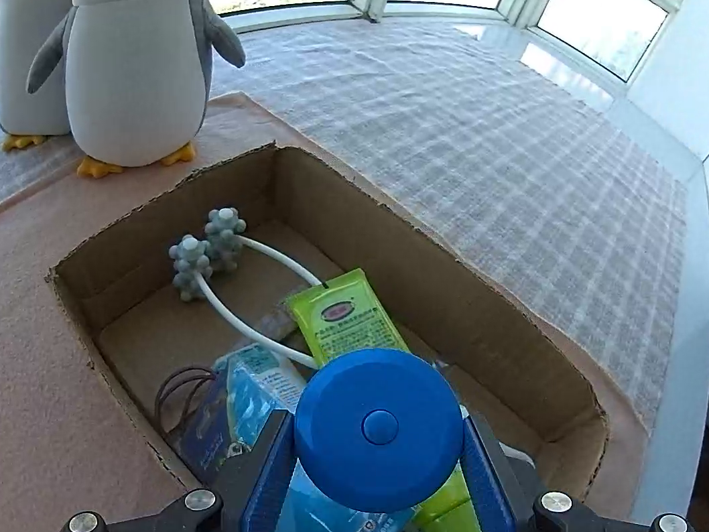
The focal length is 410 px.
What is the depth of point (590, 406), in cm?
20.2
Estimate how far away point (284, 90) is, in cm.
41.3
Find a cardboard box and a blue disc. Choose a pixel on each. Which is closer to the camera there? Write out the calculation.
Cardboard box: pixel (317, 212), depth ≈ 26.1 cm
Blue disc: pixel (377, 421), depth ≈ 11.3 cm
Depths: 11.3 < 26.1
Closer to the camera: blue disc
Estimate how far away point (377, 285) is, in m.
0.265
